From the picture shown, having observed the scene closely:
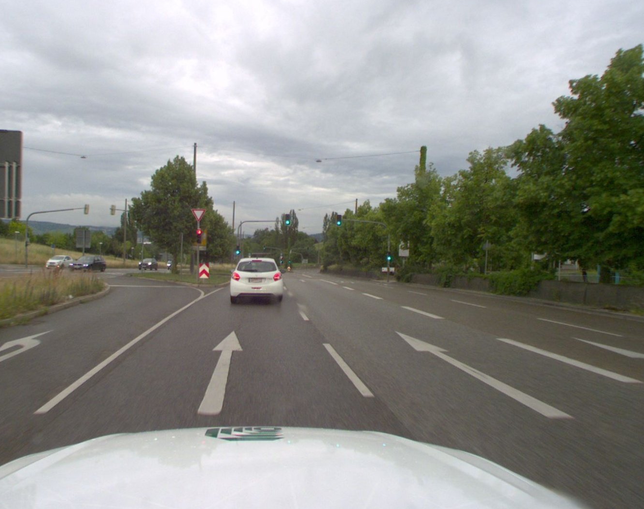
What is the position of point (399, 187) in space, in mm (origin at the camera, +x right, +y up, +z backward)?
(5948, 5491, -40672)

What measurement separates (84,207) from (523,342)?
45.3 m

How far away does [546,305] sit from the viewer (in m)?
19.7

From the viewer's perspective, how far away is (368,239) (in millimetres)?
54043

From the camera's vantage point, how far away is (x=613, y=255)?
18.8 m

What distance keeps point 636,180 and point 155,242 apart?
3042 centimetres

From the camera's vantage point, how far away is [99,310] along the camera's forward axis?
12.1 m

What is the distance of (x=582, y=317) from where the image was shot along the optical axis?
15.1 m

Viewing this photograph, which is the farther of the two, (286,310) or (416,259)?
(416,259)

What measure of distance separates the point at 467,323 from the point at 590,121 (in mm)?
11913

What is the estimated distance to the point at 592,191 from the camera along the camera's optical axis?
1909 cm

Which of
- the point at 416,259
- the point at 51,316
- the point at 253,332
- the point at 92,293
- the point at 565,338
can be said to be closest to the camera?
the point at 253,332

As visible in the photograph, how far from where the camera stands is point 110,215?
4458 cm

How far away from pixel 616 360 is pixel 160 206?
32.7 m

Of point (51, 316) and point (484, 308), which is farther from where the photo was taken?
point (484, 308)

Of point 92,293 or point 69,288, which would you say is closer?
point 69,288

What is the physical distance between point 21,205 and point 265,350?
8.52 metres

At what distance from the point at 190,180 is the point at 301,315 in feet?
90.0

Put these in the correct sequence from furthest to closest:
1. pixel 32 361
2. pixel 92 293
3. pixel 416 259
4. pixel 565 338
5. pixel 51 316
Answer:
pixel 416 259 → pixel 92 293 → pixel 51 316 → pixel 565 338 → pixel 32 361

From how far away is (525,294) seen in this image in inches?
893

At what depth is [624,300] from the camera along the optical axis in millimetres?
16975

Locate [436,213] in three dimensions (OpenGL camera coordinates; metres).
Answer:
(6.97, 2.62, -32.00)

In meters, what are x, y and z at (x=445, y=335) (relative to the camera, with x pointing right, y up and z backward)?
(2.23, -1.52, -9.57)
